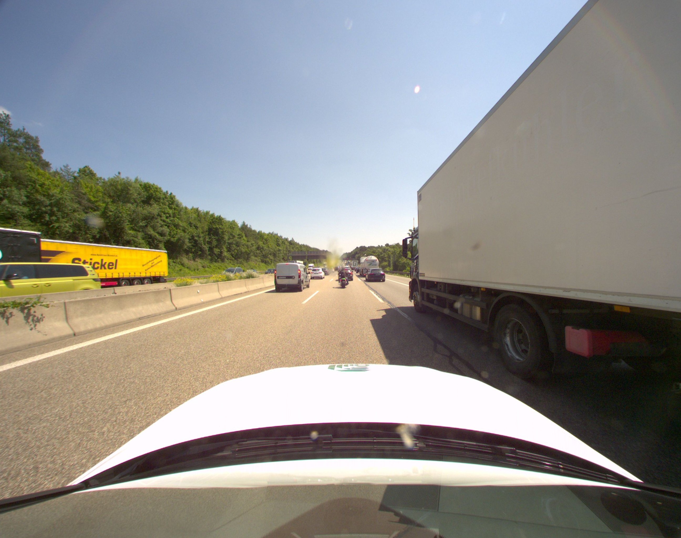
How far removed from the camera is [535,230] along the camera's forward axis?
9.97 ft

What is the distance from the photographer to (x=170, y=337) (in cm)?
581

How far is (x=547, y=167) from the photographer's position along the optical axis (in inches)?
112

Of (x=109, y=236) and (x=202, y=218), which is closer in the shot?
(x=109, y=236)

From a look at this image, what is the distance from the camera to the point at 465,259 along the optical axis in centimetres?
484

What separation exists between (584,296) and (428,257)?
4666mm

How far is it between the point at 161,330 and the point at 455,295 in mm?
7227

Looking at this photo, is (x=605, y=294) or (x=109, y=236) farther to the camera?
(x=109, y=236)

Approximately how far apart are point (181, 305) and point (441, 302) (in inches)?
372

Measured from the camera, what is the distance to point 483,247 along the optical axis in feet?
13.9

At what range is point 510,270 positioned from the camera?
3.51 metres

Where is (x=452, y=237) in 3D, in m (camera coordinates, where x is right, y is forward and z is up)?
(2.30, 5.48, 0.63)

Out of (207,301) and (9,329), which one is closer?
(9,329)

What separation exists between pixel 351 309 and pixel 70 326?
7.41 meters

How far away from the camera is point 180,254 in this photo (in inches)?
2098

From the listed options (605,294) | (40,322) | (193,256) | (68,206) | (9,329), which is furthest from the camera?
(193,256)

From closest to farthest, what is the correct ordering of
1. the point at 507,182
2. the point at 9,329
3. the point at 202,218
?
the point at 507,182 < the point at 9,329 < the point at 202,218

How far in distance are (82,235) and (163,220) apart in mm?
16513

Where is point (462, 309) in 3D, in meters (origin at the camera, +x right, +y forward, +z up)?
(2.49, 5.42, -0.89)

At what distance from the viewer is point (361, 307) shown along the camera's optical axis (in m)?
9.76

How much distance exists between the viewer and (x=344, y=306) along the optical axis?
33.1 ft

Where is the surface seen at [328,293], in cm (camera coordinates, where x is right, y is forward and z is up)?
(-102, 1561, -154)

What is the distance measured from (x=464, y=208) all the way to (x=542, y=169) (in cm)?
195
